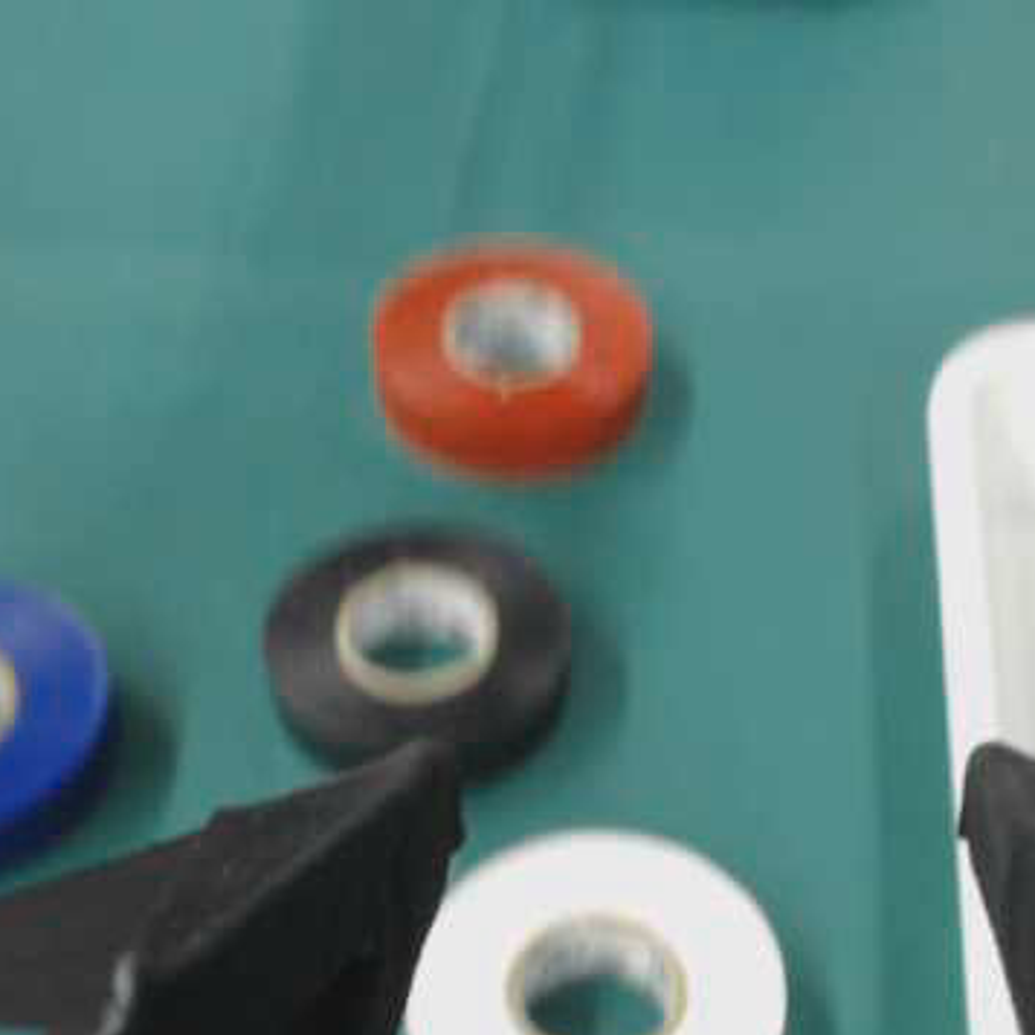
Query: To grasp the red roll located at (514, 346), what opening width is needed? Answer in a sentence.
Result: To fit around the red roll located at (514, 346), the fingers should spread 72 mm.
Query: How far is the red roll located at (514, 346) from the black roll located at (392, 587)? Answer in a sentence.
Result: The estimated distance from the black roll located at (392, 587) to the red roll located at (514, 346) is 103 mm.
